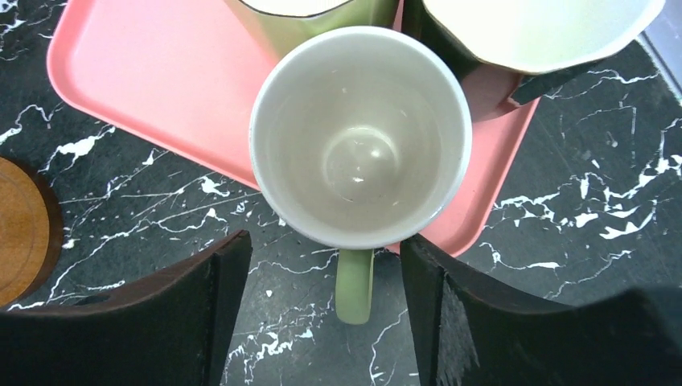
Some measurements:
(1) After going 20 millimeters forward, am I still short of the dark brown coaster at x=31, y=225? Write 1 for yes and 0 for no.
Solution: 1
(2) In the left-right direction, how far is the dark brown coaster from the fingers? (Unit: mm)
Solution: 202 millimeters left
